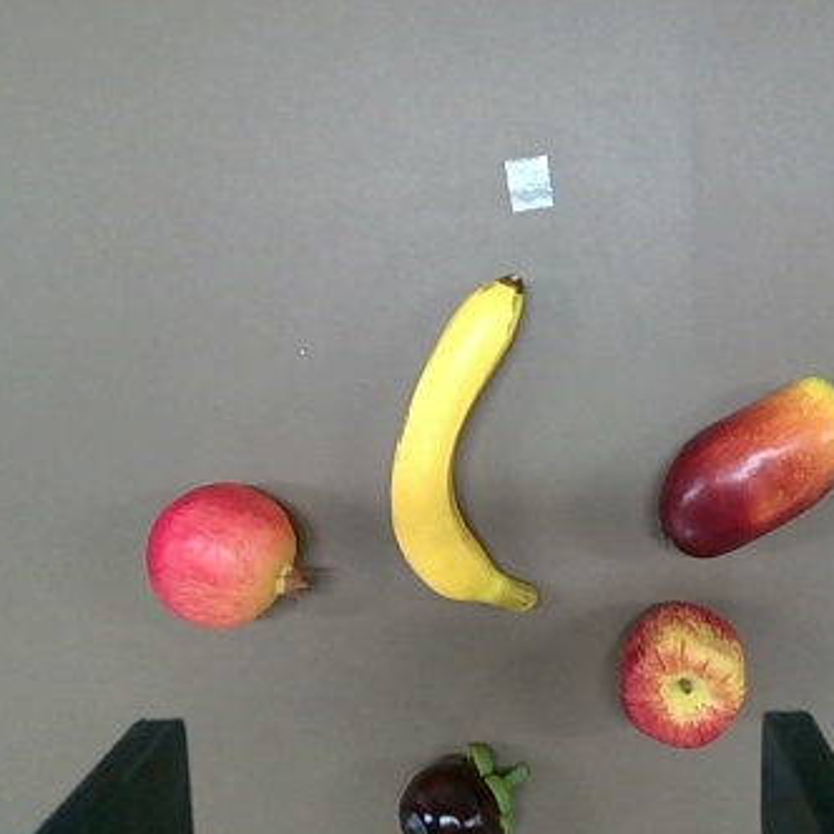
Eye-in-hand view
### Which lateral direction in the image, right or left, should the fruits seen at (453,820) be shifted to align with the gripper?
right

### To drag the fruits seen at (453,820) across to the small white tag seen at (528,184), does it go up or down in the image?
up

